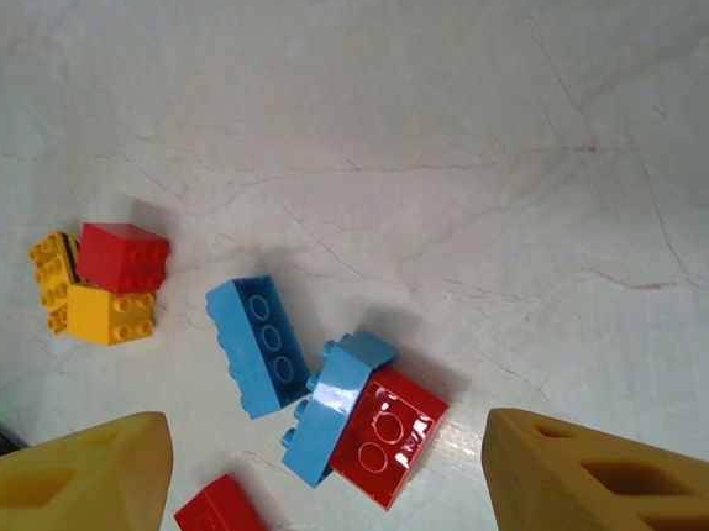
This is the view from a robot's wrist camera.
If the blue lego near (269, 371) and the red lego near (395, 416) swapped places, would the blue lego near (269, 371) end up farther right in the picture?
Yes.
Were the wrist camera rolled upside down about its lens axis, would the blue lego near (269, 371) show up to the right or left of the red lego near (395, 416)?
Right.
